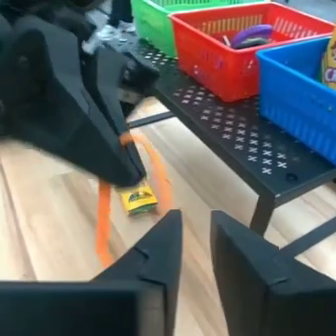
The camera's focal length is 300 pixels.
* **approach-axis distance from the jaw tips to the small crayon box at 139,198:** 23 cm
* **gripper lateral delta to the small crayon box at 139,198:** Left 5 cm
